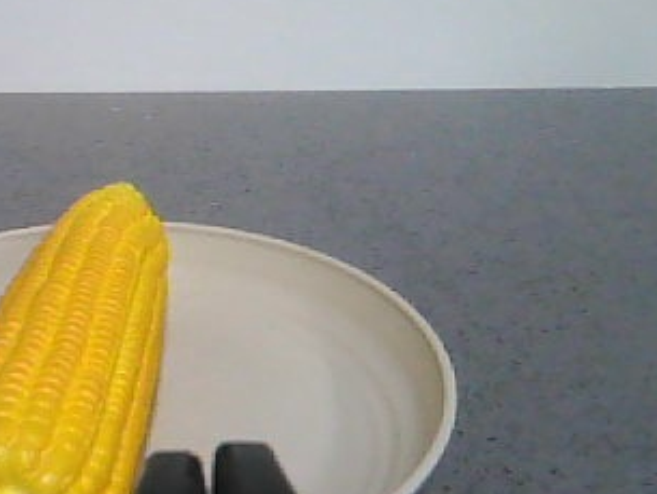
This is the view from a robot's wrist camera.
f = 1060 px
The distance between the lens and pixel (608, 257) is 424 mm.
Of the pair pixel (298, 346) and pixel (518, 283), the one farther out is pixel (518, 283).
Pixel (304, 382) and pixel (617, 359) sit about 105 mm from each other.
